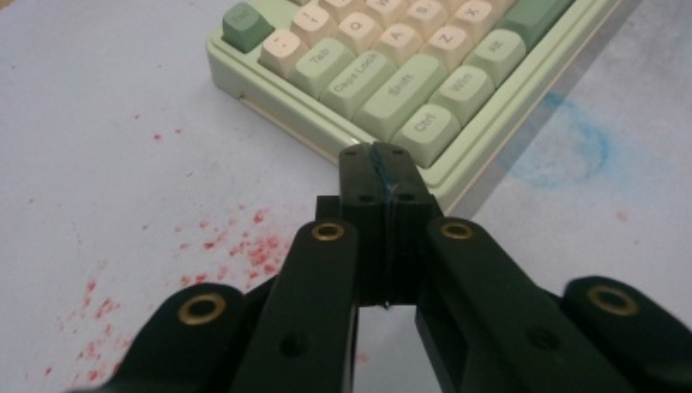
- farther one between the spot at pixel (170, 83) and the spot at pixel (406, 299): The spot at pixel (170, 83)
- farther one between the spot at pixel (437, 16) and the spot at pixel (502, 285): The spot at pixel (437, 16)
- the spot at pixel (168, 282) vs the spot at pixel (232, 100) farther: The spot at pixel (232, 100)
